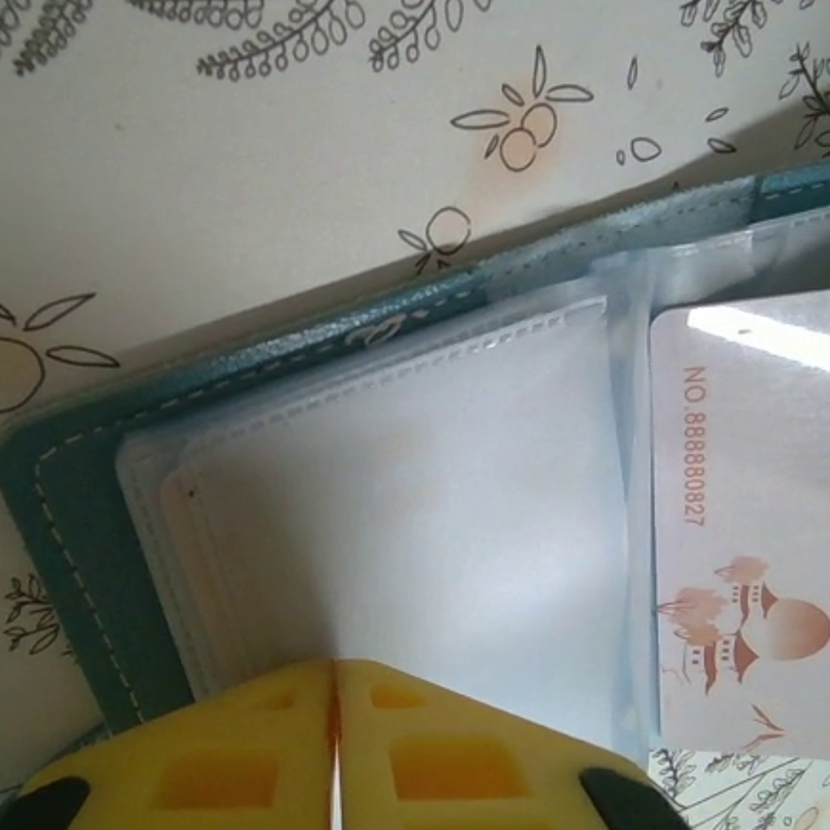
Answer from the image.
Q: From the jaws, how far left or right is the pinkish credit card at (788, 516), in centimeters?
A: 6.6cm right to line up with the pinkish credit card at (788, 516).
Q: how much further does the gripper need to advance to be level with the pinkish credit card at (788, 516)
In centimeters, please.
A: Around 2.1cm forward.
